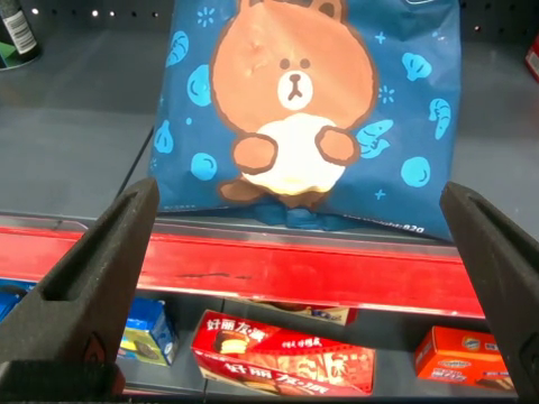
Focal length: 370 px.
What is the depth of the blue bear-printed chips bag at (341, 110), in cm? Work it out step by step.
Actual span ≈ 16.4 cm
Edges: (161, 98), (455, 119)
Span in pixels = √((455 − 161)² + (119 − 98)²) = 295 px
Depth = focal length × actual span ÷ span in pixels = 370 × 16.4 ÷ 295 = 20.6 cm
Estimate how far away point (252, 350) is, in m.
0.495
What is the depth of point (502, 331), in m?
0.088
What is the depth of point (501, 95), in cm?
33.9
